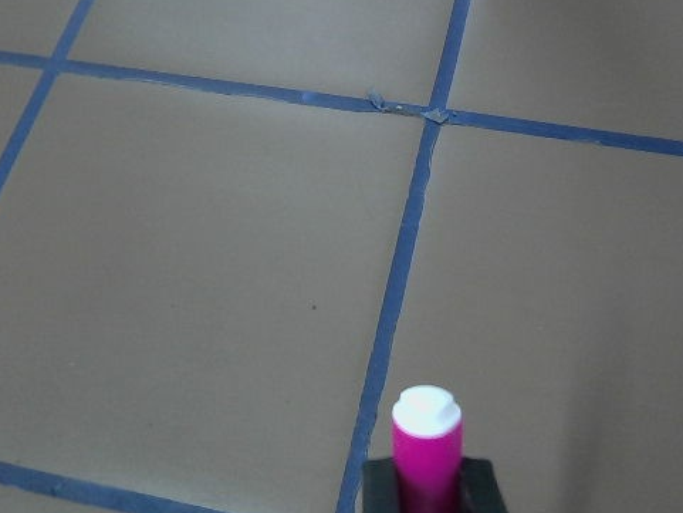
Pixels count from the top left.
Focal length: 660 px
The spot at pixel (279,246) is how far from the camera? I need it in centimeters. -> 36.4
How far is the spot at pixel (649,482) from where the picture was taken? I need it in centimeters. -> 29.2
Using depth, how far is the spot at pixel (649,482) from the spot at pixel (560,374)? I need it in centimeters. -> 6.2
Tell me if the spot at pixel (212,225) is farther away than the spot at pixel (220,503). -> Yes
Give me the range from the camera to the spot at pixel (94,351). I need it in centimeters. -> 35.2
How far from the camera would you say the spot at pixel (560,374) is? I need it in centimeters. -> 31.7
Work out how far the spot at pixel (540,417) is from the camera's viewpoint. I need it in centimeters. -> 31.0
